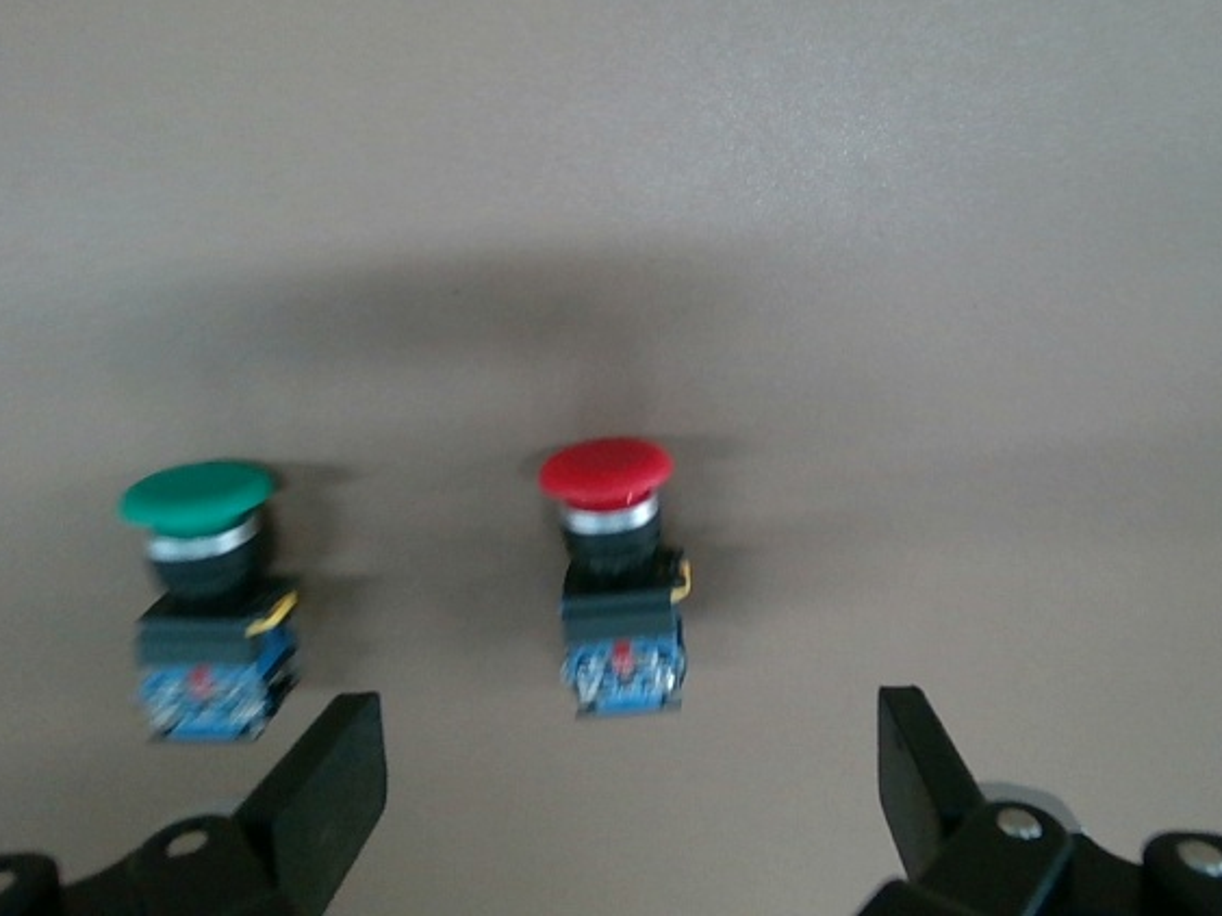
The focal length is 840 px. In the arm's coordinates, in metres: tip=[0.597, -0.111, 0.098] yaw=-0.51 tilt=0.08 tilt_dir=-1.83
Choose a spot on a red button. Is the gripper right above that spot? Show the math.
Red button: pixel (613, 602)
Going straight down, the gripper lands at: (640, 548)
Offset right in the picture ≈ -0.009 m
Offset up in the picture ≈ -0.015 m
Picture right, in the arm's axes = (cos(yaw), sin(yaw)) = (cos(-0.51), sin(-0.51)) = (0.873, -0.488)
Picture up, in the arm's axes = (-sin(yaw), cos(yaw)) = (0.488, 0.873)
Move = offset right × picture right + offset up × picture up = -0.009 × (0.873, -0.488) + (-0.015) × (0.488, 0.873) = (-0.015, -0.009) m
New position = tip + move = (0.597, -0.111) + (-0.015, -0.009) = (0.582, -0.120) m
Length of the move = √((-0.015)² + (-0.009)²) = 0.017 m
Lined up (within 0.02 m)? 0.017 < 0.02, so yes
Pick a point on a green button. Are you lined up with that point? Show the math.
Green button: pixel (202, 602)
Going straight down, the gripper lands at: (640, 548)
Offset right in the picture ≈ -0.131 m
Offset up in the picture ≈ -0.015 m
Picture right, in the arm's axes = (cos(yaw), sin(yaw)) = (cos(-0.51), sin(-0.51)) = (0.873, -0.488)
Picture up, in the arm's axes = (-sin(yaw), cos(yaw)) = (0.488, 0.873)
Move = offset right × picture right + offset up × picture up = -0.131 × (0.873, -0.488) + (-0.015) × (0.488, 0.873) = (-0.122, 0.051) m
New position = tip + move = (0.597, -0.111) + (-0.122, 0.051) = (0.475, -0.060) m
Length of the move = √((-0.122)² + 0.051²) = 0.132 m
Lined up (within 0.02 m)? 0.132 ≥ 0.02, so no
